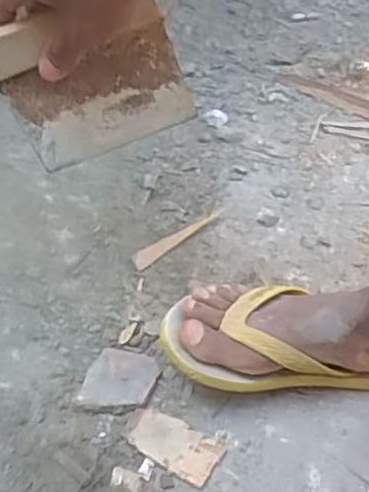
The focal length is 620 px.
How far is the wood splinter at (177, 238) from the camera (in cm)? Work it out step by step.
Endpoints: (134, 266), (221, 211)
Physical span ≈ 10.7 cm
Span in pixels = √((221 − 134)² + (266 − 211)²) = 103 px
Depth = focal length × physical span / span in pixels = 620 × 10.7 / 103 = 64.4 cm
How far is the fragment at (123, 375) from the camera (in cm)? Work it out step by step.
Endpoints: (83, 379), (158, 379)
Physical span ≈ 6.5 cm
Span in pixels = 158 − 83 = 75 px
Depth = focal length × physical span / span in pixels = 620 × 6.5 / 75 = 53.7 cm
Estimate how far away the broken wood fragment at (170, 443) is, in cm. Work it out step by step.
Endpoints: (132, 421), (214, 468)
Physical span ≈ 7.9 cm
Span in pixels = √((214 − 132)² + (468 − 421)²) = 95 px
Depth = focal length × physical span / span in pixels = 620 × 7.9 / 95 = 51.6 cm
